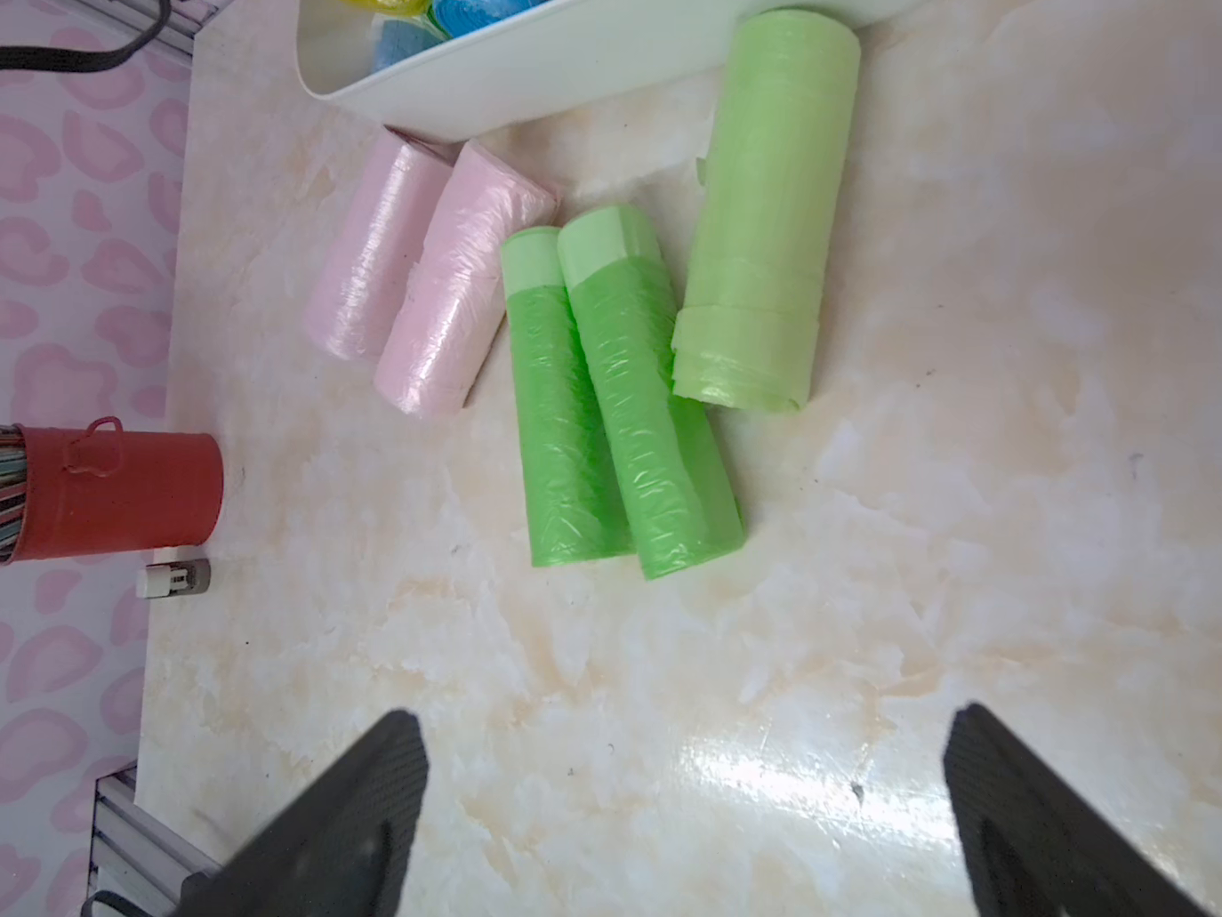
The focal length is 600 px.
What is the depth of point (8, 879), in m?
0.54
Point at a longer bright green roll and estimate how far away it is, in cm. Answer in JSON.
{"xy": [577, 521], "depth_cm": 25.7}
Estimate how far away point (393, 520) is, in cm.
38.2
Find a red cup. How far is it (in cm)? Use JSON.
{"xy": [121, 492], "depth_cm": 44.6}
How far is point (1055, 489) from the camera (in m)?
0.20
